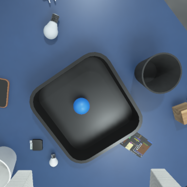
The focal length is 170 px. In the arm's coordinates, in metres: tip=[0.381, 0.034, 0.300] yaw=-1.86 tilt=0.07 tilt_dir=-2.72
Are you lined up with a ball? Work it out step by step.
Ball: at (81, 106)
Going straight down, the gripper lands at: (82, 96)
Gap right in the image ≈ -0.004 m
Gap up in the image ≈ -0.016 m
Image right, in the arm's axes = (cos(yaw), sin(yaw)) = (cos(-1.86), sin(-1.86)) = (-0.285, -0.958)
Image up, in the arm's axes = (-sin(yaw), cos(yaw)) = (0.958, -0.285)
Move = gap right * image right + gap up * image up = -0.004 * (-0.285, -0.958) + (-0.016) * (0.958, -0.285) = (-0.014, 0.008) m
Target = tip + move = (0.381, 0.034) + (-0.014, 0.008) = (0.367, 0.042) m
Length of the move = sqrt((-0.014)^2 + 0.008^2) = 0.016 m
Lined up (within 0.02 m)? 0.016 < 0.02, so yes
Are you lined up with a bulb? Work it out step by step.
Bulb: at (51, 27)
Going straight down, the gripper lands at: (82, 96)
Gap right in the image ≈ -0.062 m
Gap up in the image ≈ 0.156 m
Image right, in the arm's axes = (cos(yaw), sin(yaw)) = (cos(-1.86), sin(-1.86)) = (-0.285, -0.958)
Image up, in the arm's axes = (-sin(yaw), cos(yaw)) = (0.958, -0.285)
Move = gap right * image right + gap up * image up = -0.062 * (-0.285, -0.958) + 0.156 * (0.958, -0.285) = (0.167, 0.015) m
Target = tip + move = (0.381, 0.034) + (0.167, 0.015) = (0.548, 0.049) m
Length of the move = sqrt(0.167^2 + 0.015^2) = 0.168 m
Lined up (within 0.02 m)? 0.168 >= 0.02, so no
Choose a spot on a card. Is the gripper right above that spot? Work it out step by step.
Card: at (137, 144)
Going straight down, the gripper lands at: (82, 96)
Gap right in the image ≈ 0.146 m
Gap up in the image ≈ -0.137 m
Image right, in the arm's axes = (cos(yaw), sin(yaw)) = (cos(-1.86), sin(-1.86)) = (-0.285, -0.958)
Image up, in the arm's axes = (-sin(yaw), cos(yaw)) = (0.958, -0.285)
Move = gap right * image right + gap up * image up = 0.146 * (-0.285, -0.958) + (-0.137) * (0.958, -0.285) = (-0.173, -0.101) m
Target = tip + move = (0.381, 0.034) + (-0.173, -0.101) = (0.208, -0.067) m
Length of the move = sqrt((-0.173)^2 + (-0.101)^2) = 0.200 m
Lined up (within 0.02 m)? 0.200 >= 0.02, so no
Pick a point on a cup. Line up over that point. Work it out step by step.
Cup: at (159, 73)
Going straight down, the gripper lands at: (82, 96)
Gap right in the image ≈ 0.186 m
Gap up in the image ≈ 0.055 m
Image right, in the arm's axes = (cos(yaw), sin(yaw)) = (cos(-1.86), sin(-1.86)) = (-0.285, -0.958)
Image up, in the arm's axes = (-sin(yaw), cos(yaw)) = (0.958, -0.285)
Move = gap right * image right + gap up * image up = 0.186 * (-0.285, -0.958) + 0.055 * (0.958, -0.285) = (0.000, -0.194) m
Target = tip + move = (0.381, 0.034) + (0.000, -0.194) = (0.381, -0.160) m
Length of the move = sqrt(0.000^2 + (-0.194)^2) = 0.194 m
Already lined up (within 0.02 m)? 0.194 >= 0.02, so no
